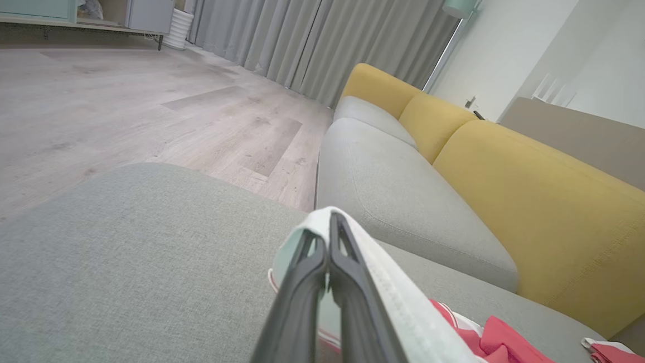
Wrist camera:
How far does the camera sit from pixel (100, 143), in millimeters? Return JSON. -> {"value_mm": 1010}
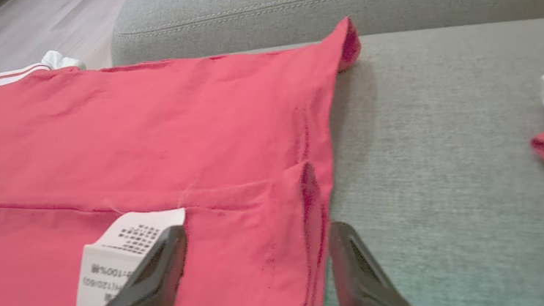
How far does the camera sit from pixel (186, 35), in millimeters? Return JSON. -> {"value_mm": 446}
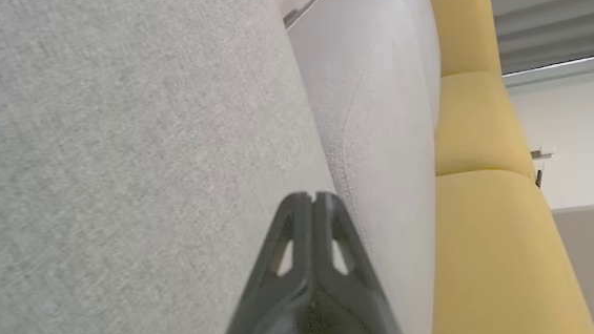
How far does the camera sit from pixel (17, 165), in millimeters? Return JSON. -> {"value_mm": 135}
